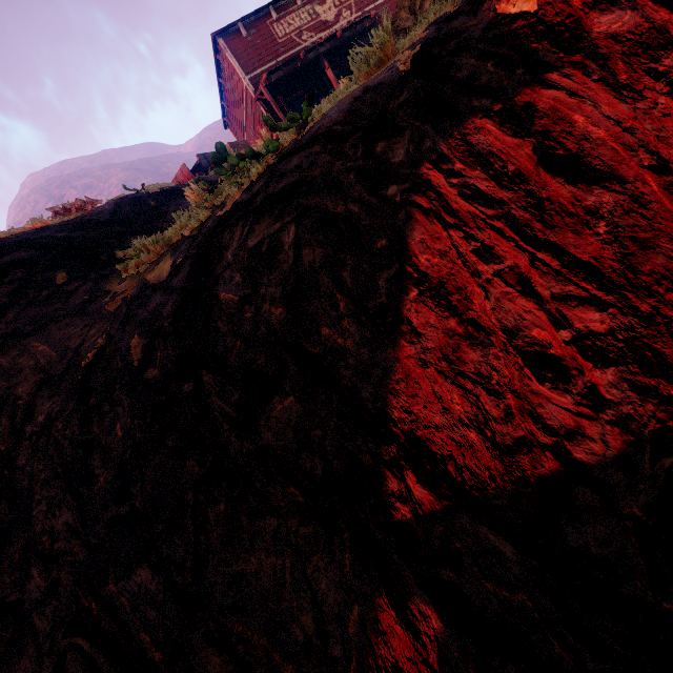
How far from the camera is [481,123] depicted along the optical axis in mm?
2225

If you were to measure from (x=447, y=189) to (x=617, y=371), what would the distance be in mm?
1459

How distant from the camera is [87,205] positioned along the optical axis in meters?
9.71

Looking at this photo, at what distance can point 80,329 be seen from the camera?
4.38 metres

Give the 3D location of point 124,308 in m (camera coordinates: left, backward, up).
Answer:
(2.65, -4.21, 0.35)

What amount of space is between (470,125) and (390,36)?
2.57 metres

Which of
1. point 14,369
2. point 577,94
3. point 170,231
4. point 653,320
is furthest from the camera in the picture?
point 170,231

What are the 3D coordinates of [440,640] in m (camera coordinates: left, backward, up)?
(-0.59, -1.91, -1.73)

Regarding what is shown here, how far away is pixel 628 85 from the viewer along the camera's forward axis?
1.96 metres

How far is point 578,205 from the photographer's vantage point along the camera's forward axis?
1.96 meters

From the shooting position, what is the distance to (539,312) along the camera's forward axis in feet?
6.40

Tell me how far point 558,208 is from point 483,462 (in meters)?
1.55

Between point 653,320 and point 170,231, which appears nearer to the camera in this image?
point 653,320

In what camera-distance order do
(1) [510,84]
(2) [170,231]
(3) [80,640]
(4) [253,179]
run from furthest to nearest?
1. (2) [170,231]
2. (4) [253,179]
3. (3) [80,640]
4. (1) [510,84]

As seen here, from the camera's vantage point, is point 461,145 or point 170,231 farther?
point 170,231

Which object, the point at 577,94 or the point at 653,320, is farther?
the point at 577,94

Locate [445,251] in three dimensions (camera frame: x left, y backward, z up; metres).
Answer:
(-0.70, -2.18, 0.55)

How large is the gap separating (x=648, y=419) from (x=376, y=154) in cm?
236

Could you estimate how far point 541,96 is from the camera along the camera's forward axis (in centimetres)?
212

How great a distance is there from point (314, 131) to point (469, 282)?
214 cm

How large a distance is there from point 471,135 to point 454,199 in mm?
445

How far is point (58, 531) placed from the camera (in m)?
2.97

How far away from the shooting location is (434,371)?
2.11m
